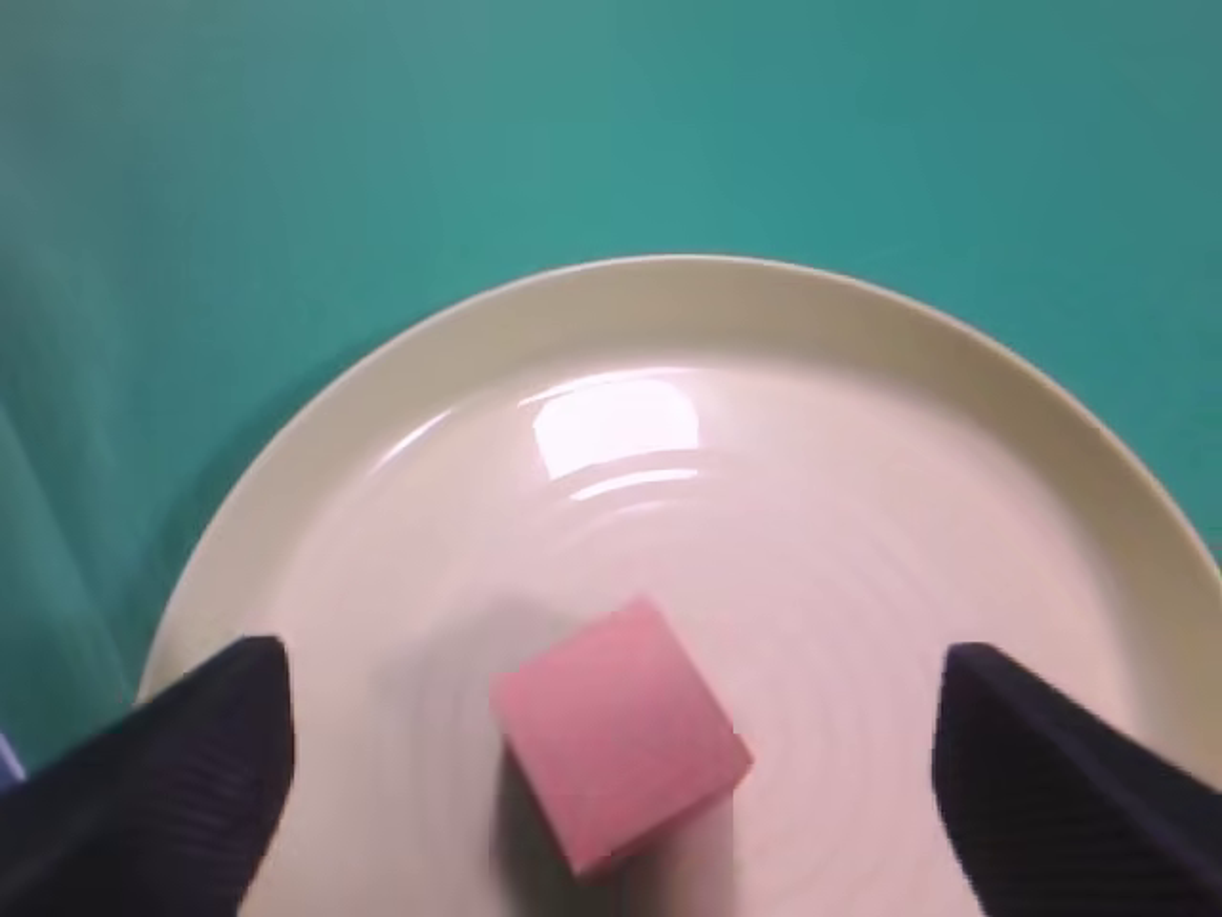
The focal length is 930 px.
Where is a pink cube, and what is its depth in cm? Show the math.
Position in the image: (617, 732)
Endpoints: (564, 641), (669, 825)
Size in the image = sqrt((669 - 564)^2 + (825 - 641)^2) = 212 px
True size ≈ 3.1 cm
Distance from the camera = focal length * true size / size in the image = 930 * 3.1 / 212 = 13.6 cm
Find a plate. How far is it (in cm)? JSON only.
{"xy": [862, 383], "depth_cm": 20.5}
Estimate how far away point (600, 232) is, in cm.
23.6
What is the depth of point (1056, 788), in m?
0.087
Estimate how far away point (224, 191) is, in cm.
24.6
